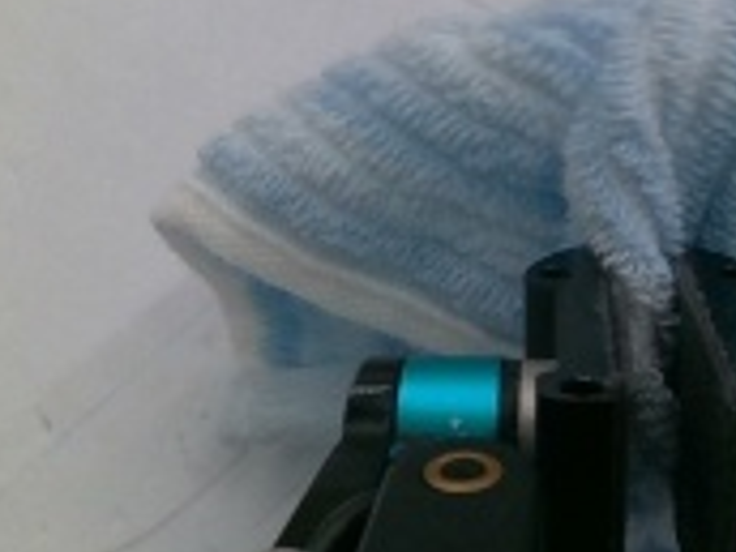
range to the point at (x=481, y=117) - 109 mm
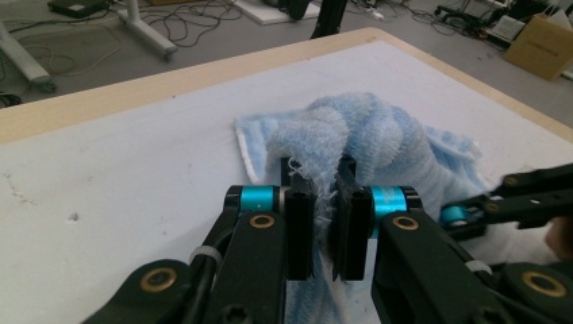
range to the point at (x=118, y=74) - 1357 mm
